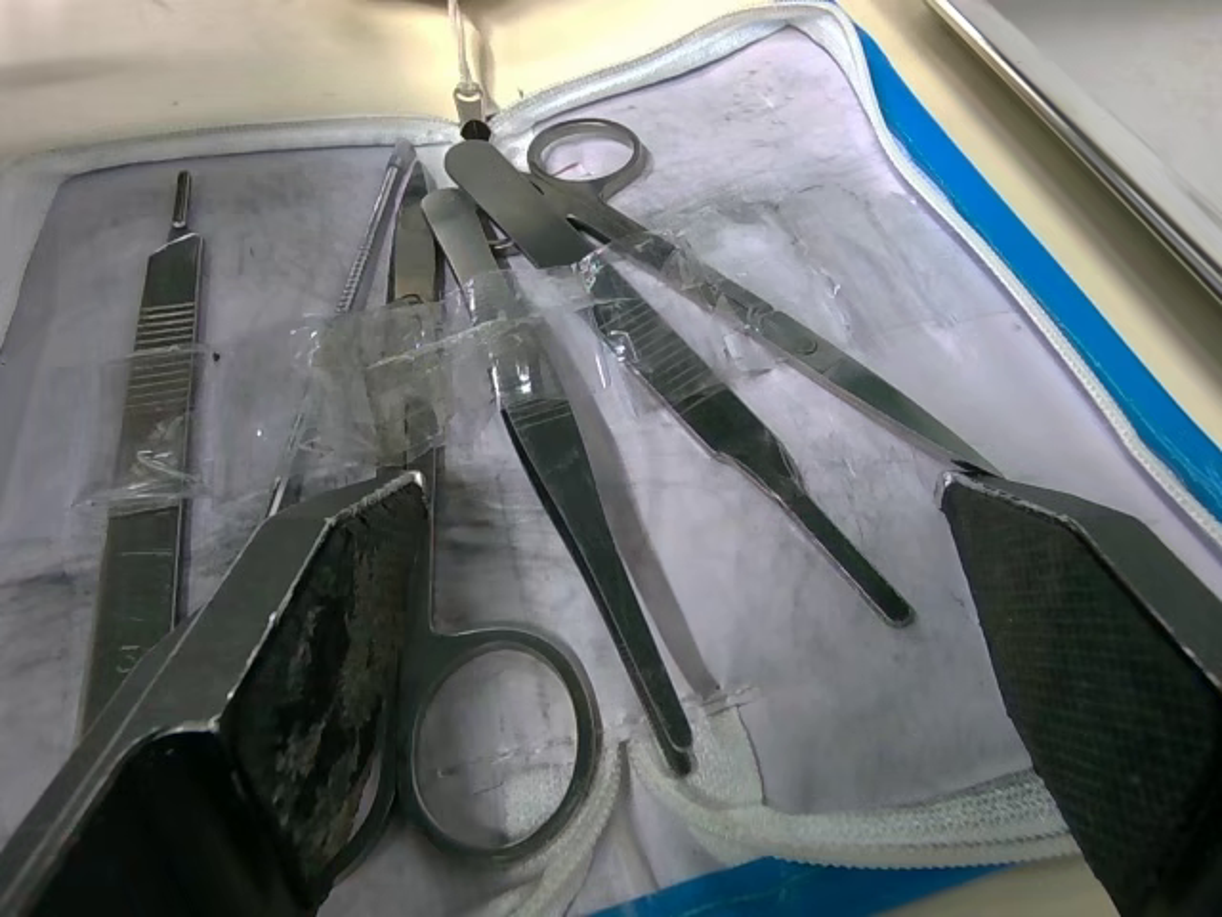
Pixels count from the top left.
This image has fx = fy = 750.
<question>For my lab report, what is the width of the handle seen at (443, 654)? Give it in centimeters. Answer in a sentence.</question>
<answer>I'd put it at 2.3 cm.</answer>
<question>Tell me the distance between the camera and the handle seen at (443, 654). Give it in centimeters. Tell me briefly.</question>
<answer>9.5 cm or so.</answer>
